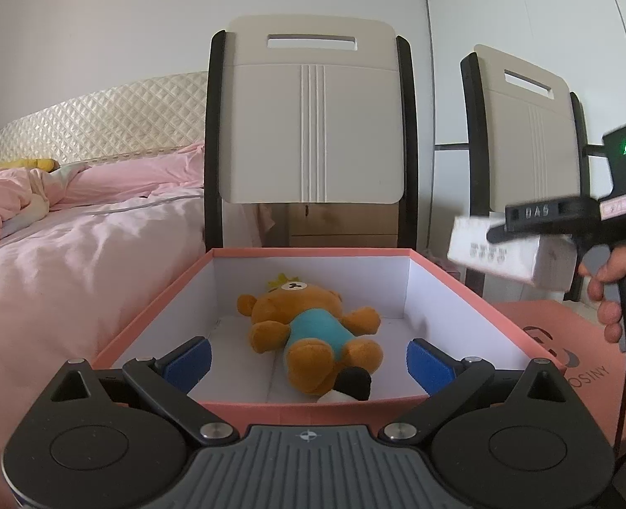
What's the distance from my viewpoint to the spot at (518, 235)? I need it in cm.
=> Roughly 22.2 centimeters.
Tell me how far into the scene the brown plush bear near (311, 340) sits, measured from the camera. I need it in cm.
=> Roughly 28.0 centimeters.
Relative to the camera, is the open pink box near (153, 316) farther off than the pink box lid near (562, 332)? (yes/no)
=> No.
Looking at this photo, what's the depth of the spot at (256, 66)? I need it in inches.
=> Roughly 17.2 inches.
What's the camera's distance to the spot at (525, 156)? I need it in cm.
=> Roughly 47.7 centimeters.
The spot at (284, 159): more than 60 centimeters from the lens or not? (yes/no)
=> No.
